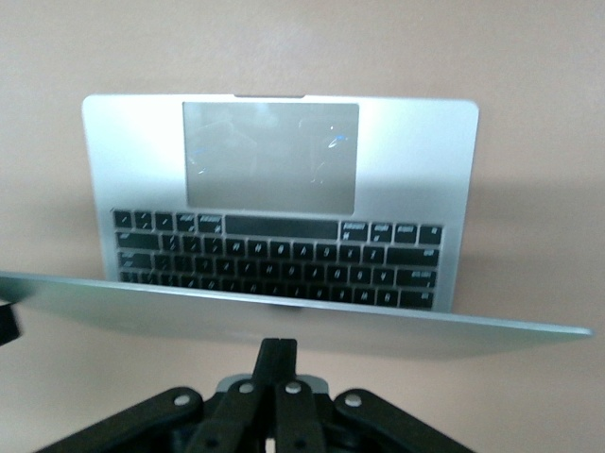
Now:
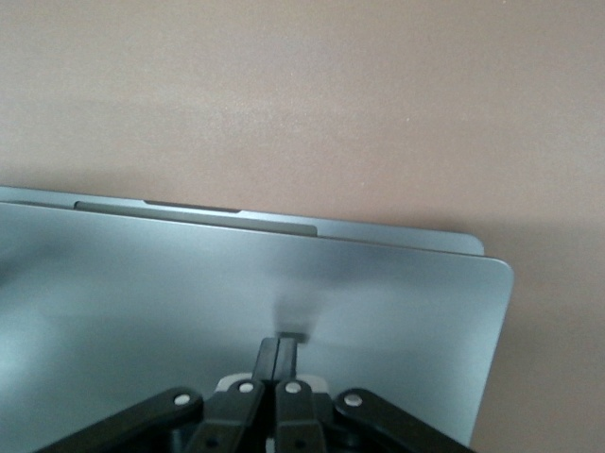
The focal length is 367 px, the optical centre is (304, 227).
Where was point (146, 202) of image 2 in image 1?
[236, 96]
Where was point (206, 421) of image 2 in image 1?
on the gripper
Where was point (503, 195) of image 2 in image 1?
[492, 70]
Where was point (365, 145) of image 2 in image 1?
[390, 41]
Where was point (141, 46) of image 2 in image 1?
out of view
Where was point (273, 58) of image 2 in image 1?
out of view
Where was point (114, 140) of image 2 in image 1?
[204, 53]
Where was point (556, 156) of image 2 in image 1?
[531, 36]
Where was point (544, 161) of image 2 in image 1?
[521, 41]
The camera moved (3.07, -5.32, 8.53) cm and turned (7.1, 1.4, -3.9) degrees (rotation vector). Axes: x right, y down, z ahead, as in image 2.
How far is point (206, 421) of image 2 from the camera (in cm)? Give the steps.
Match in image 1: it moves with the camera, so can't triangulate
Depth ≈ 9.4 cm
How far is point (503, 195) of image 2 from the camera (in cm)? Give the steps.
Match in image 1: (492, 70)
Lens distortion: small
With the camera's turn undone = (492, 70) rotated by (-7.1, -1.4, 3.9) degrees = (482, 135)
Disparity in y = 135 - 195 = -60 px
Pixels from centre = 135 - 227 = -92 px
Depth = (focal length × move down - pixels from centre × move ahead) / disparity = (367 × (-5.32) - (-92) × 8.53) / (-60) = (-1952.44 - (-784.76)) / (-60) = -1167.68 / (-60) = 19.5 cm
